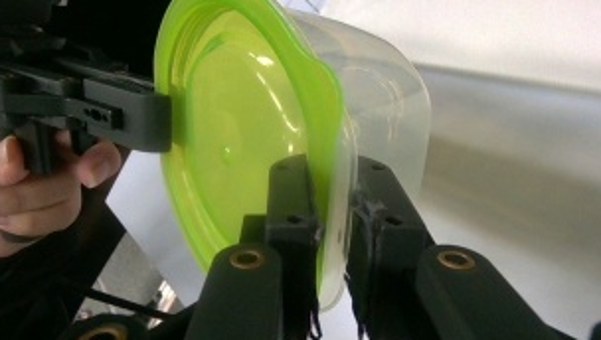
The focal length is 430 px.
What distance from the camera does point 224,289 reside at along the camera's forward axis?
0.062 meters

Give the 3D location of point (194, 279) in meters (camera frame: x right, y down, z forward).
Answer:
(-0.093, 0.096, 0.370)

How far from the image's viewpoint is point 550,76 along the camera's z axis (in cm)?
22.8

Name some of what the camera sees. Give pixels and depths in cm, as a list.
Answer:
- green lid (236, 119): 14.3 cm

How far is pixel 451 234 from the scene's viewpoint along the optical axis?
243mm

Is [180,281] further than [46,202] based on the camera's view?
Yes

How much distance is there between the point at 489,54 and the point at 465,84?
0.076ft

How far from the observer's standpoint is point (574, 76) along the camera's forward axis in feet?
0.723

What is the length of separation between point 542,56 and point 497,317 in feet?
0.723

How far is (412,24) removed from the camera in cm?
30.2

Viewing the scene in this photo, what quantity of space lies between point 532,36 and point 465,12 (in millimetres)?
49

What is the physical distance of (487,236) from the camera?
23.0 centimetres

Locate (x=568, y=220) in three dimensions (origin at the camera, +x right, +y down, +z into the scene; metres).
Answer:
(0.128, 0.024, 0.210)

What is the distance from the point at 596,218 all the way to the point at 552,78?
0.074 meters

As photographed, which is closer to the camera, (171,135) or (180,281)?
(171,135)

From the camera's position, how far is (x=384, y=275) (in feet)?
0.253

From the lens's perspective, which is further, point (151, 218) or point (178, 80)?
point (151, 218)

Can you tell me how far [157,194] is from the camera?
0.462m
